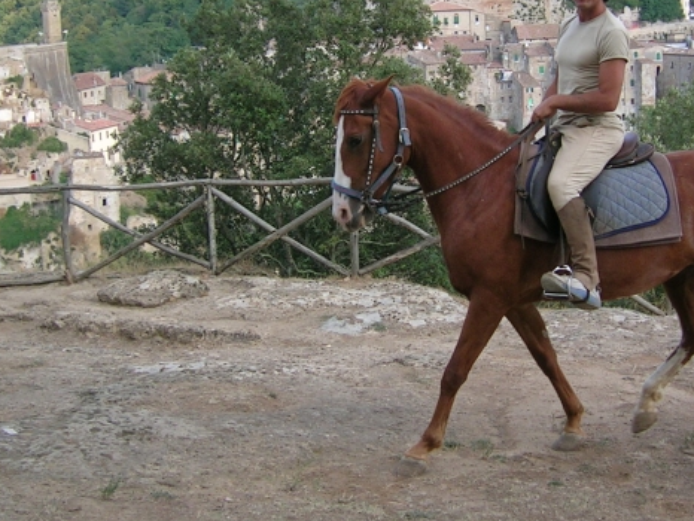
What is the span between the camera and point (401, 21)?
51.9 feet

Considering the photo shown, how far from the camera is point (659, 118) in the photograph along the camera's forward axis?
24.3m

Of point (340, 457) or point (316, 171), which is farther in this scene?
point (316, 171)

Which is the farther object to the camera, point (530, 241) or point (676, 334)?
point (676, 334)

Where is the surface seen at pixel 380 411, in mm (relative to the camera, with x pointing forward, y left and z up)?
(6105, -202, -897)

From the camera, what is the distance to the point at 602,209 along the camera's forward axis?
5078 millimetres

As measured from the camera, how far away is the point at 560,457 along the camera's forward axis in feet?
17.3

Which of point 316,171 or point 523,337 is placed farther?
point 316,171

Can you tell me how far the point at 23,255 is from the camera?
31.7 meters

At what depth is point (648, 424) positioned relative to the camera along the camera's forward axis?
18.2ft

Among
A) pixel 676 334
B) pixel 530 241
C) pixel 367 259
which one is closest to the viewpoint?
pixel 530 241

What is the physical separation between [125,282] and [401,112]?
4890mm

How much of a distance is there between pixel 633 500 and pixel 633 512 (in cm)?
14

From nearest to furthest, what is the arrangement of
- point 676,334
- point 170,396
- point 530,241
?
point 530,241, point 170,396, point 676,334

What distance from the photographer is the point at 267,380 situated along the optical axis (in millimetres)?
6746

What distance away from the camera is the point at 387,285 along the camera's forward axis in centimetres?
917

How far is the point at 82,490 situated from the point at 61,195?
5.97m

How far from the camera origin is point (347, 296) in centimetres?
876

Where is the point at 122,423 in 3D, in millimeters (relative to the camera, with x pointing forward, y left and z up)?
(5678, 1218, -885)

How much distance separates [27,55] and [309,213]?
7038 centimetres

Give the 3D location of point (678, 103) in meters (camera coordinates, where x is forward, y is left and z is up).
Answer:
(23.69, -7.91, 3.74)

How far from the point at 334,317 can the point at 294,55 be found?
902 centimetres

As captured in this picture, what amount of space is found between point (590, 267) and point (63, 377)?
12.1ft
